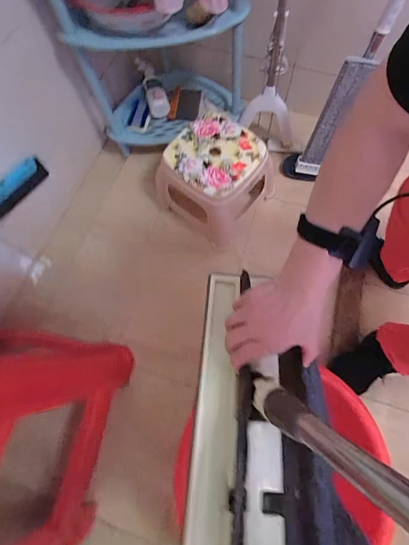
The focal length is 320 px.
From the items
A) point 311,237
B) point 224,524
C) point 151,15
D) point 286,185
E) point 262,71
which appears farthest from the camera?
point 286,185

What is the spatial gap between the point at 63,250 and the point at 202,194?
507 mm

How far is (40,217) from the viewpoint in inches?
41.16

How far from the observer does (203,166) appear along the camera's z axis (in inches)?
31.10

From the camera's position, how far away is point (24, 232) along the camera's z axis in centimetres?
101.0

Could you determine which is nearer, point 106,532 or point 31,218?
point 106,532

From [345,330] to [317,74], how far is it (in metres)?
0.82

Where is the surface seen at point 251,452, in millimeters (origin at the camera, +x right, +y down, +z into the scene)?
(54, 183, 405)

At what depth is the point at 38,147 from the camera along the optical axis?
98.5cm

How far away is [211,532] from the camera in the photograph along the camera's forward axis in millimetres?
390

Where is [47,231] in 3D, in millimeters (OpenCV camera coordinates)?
(-494, -156, 1044)

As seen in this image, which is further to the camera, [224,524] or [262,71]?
[262,71]

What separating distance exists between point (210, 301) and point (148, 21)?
670 millimetres

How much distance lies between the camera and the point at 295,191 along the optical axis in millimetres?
1019

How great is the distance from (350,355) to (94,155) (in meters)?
1.03

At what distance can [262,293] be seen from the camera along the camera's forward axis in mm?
402

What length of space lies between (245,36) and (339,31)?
292mm

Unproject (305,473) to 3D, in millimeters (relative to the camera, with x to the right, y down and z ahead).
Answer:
(114, 208, 411)

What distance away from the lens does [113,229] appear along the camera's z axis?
1.08 metres

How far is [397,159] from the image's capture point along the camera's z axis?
0.935 feet

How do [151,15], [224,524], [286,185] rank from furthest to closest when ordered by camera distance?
[286,185] → [151,15] → [224,524]

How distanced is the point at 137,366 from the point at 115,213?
0.49 meters

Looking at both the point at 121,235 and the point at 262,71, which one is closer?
the point at 262,71
